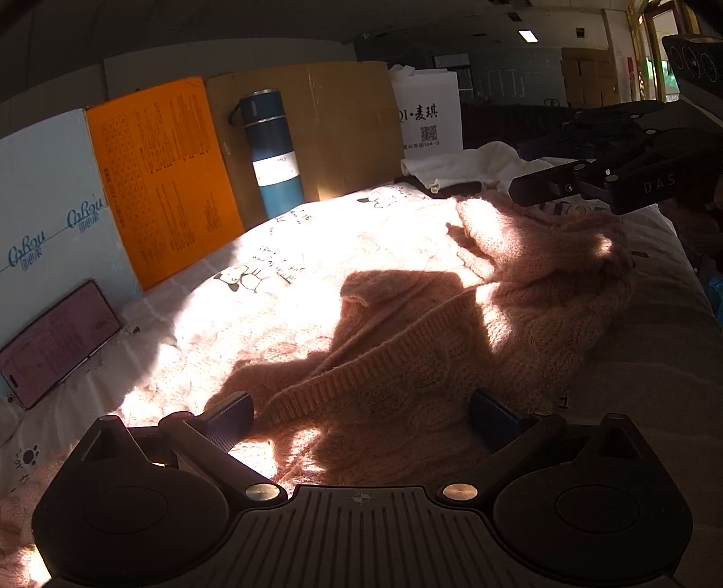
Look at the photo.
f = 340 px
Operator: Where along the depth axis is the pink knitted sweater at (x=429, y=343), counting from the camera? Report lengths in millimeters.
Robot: 166
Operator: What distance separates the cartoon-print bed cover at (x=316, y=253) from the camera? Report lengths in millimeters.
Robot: 348
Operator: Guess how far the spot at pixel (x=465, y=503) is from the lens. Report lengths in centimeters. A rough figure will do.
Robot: 6
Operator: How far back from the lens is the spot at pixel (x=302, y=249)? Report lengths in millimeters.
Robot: 355
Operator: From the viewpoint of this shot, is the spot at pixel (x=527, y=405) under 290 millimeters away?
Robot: yes
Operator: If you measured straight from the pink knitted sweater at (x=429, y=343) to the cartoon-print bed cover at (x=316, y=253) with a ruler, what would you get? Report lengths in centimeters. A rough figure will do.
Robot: 21
